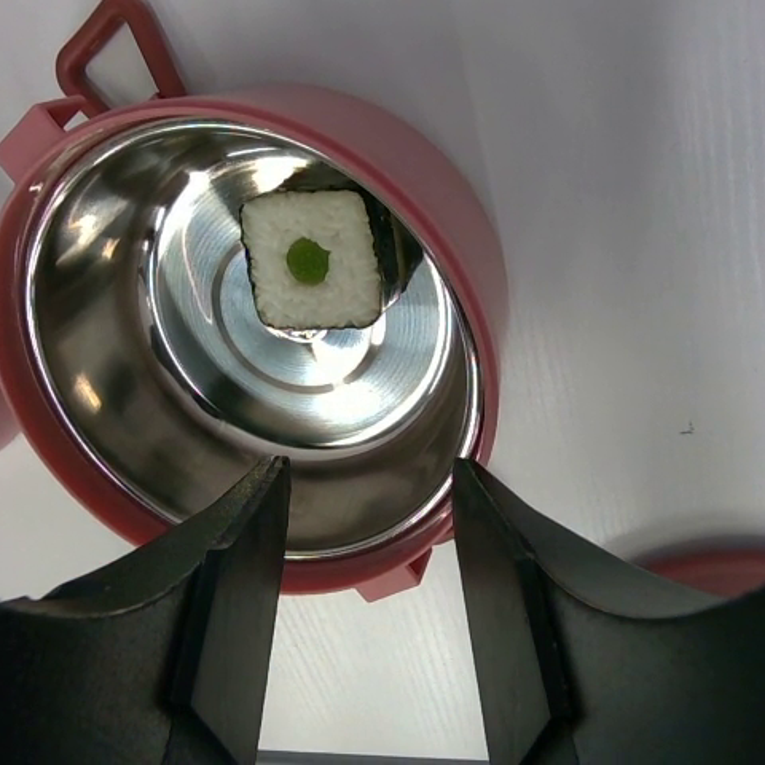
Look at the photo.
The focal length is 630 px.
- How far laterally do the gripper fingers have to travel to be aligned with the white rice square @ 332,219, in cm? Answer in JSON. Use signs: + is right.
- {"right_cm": -1.0}
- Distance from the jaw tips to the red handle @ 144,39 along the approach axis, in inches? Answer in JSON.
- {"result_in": 4.7}
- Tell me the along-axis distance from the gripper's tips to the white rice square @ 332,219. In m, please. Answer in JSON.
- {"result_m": 0.069}
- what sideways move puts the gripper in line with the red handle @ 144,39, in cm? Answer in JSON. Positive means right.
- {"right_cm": -6.8}
